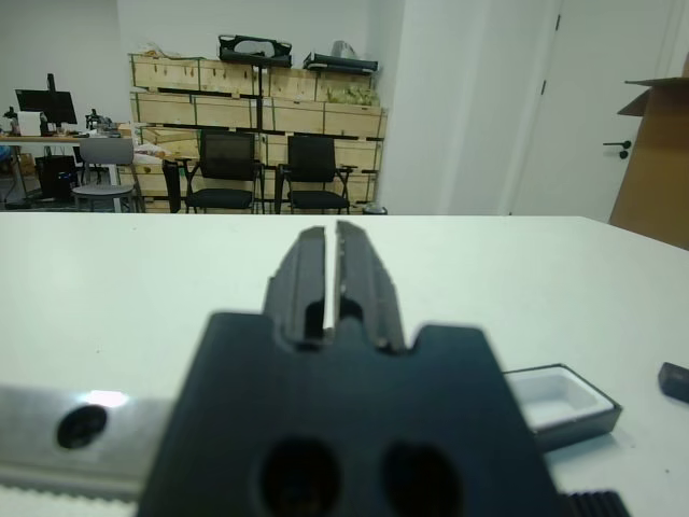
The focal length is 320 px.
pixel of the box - x=561, y=401
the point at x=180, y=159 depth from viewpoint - 2.43m
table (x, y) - x=162, y=280
